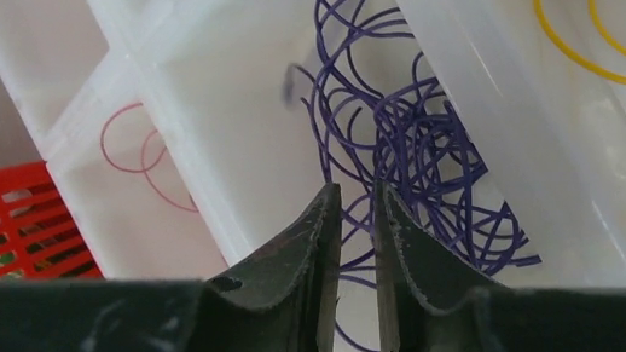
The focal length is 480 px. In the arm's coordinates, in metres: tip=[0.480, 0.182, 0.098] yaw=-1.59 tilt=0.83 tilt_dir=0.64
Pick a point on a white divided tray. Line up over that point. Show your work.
White divided tray: at (591, 159)
Spot straight below the gripper: (430, 151)
Gap right in the picture ≈ 0.065 m
Gap up in the picture ≈ 0.023 m
Picture right, in the arm's axes = (cos(yaw), sin(yaw)) = (cos(-1.59), sin(-1.59)) = (-0.019, -1.000)
Picture up, in the arm's axes = (-sin(yaw), cos(yaw)) = (1.000, -0.019)
Move = gap right * picture right + gap up * picture up = 0.065 * (-0.019, -1.000) + 0.023 * (1.000, -0.019) = (0.022, -0.065) m
New position = tip + move = (0.480, 0.182) + (0.022, -0.065) = (0.502, 0.117) m
Length of the move = sqrt(0.022^2 + (-0.065)^2) = 0.069 m
Lined up already (within 0.02 m)? 0.069 >= 0.02, so no
